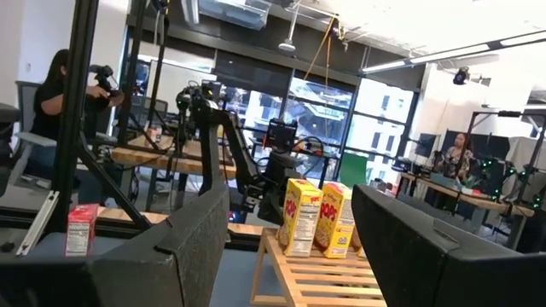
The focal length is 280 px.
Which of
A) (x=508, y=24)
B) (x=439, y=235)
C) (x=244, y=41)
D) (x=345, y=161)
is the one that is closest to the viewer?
(x=439, y=235)

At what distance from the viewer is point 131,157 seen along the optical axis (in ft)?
5.523

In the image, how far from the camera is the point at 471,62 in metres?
4.457

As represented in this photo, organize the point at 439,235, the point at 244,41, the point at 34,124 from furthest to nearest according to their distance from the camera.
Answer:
the point at 244,41 → the point at 34,124 → the point at 439,235

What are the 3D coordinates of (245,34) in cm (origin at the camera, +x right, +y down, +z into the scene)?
(-37.2, -187.2, 437.2)

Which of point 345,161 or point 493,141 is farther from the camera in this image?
point 345,161

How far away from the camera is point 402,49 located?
4.519 metres

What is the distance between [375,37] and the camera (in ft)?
14.483

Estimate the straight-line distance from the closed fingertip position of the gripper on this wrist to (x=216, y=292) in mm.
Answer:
589

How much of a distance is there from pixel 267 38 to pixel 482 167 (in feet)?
11.195

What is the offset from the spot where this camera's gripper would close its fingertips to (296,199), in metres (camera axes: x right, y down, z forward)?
(0.037, 0.062, 0.367)

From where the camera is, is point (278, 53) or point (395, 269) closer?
point (395, 269)

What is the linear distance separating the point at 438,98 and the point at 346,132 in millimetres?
1614

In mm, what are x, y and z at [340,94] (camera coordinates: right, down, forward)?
(1233, -1011, 4760)

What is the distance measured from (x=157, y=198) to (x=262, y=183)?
2401mm

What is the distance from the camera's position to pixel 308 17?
4.349m

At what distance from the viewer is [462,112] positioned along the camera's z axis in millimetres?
4545

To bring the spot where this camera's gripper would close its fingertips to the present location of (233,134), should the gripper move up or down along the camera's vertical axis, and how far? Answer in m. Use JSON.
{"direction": "up", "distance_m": 0.068}

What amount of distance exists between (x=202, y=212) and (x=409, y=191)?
4.403 m

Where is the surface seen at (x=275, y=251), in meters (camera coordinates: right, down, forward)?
(0.013, 0.174, 0.489)

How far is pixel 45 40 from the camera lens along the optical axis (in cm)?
332.2

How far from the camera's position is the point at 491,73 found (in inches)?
167.87

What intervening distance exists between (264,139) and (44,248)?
3.854 metres

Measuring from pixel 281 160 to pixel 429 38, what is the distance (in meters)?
4.397

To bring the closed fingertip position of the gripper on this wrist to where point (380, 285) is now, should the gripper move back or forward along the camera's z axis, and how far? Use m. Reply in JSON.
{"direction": "back", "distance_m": 0.023}

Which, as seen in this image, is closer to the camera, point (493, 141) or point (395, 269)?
point (395, 269)

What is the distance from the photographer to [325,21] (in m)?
4.328
